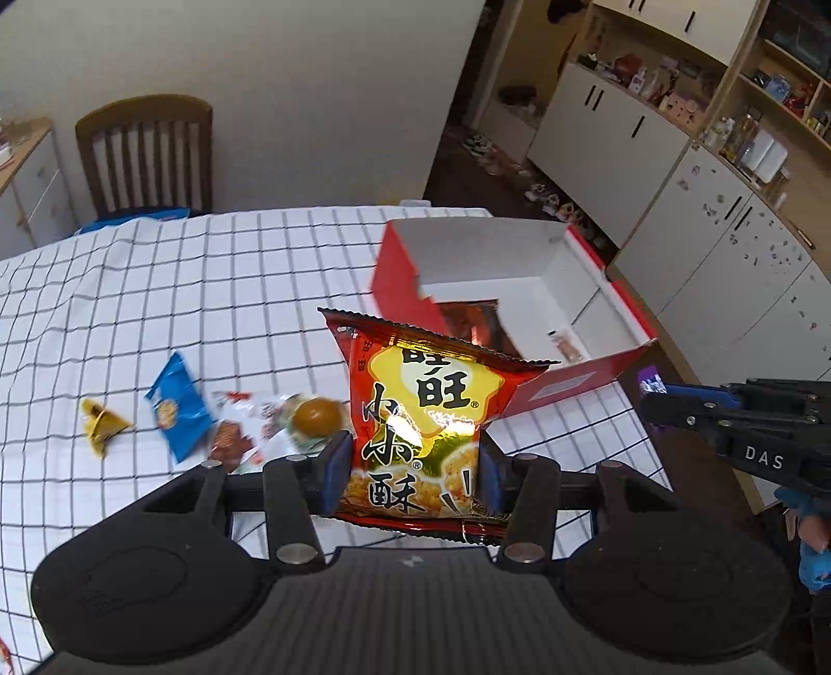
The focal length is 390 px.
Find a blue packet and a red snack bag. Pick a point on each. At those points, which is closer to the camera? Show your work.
Blue packet: pixel (183, 418), depth ≈ 28.3 cm
Red snack bag: pixel (422, 390), depth ≈ 14.3 cm
Comparison: 14.3 < 28.3
Closer to the camera: red snack bag
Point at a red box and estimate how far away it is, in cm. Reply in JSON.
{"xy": [549, 284], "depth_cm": 56.7}
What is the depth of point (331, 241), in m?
0.521
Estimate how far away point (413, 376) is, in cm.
14.7
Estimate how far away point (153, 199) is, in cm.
93.4
